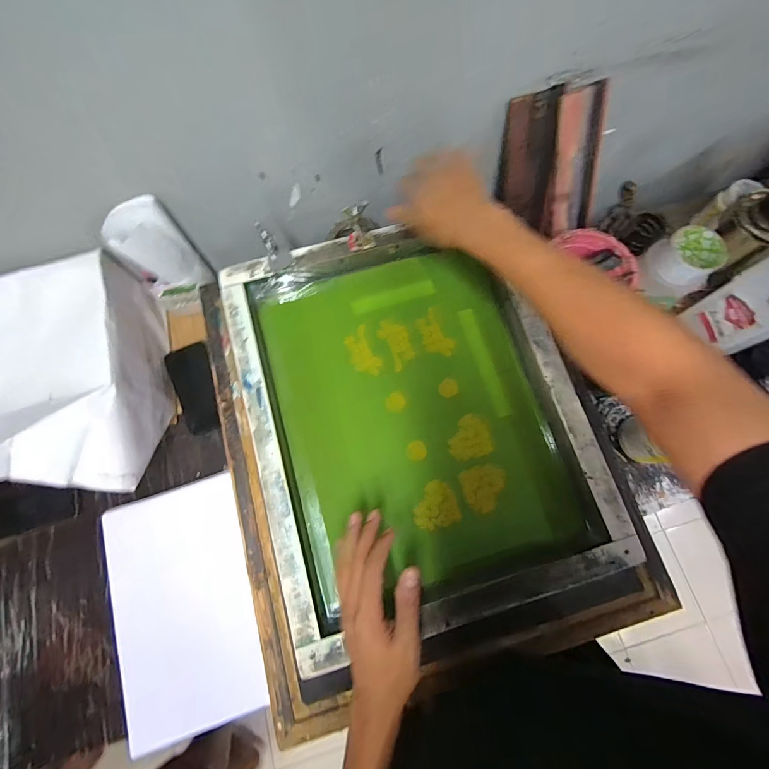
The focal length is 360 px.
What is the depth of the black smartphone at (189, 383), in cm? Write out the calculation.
Edge pixels: (183, 347), (210, 431)
Real size across the view ≈ 16.0 cm
Apparent size = √((210 − 183)² + (431 − 347)²) = 88 px
Depth = focal length × real size ÷ apparent size = 360 × 16.0 ÷ 88 = 65.5 cm
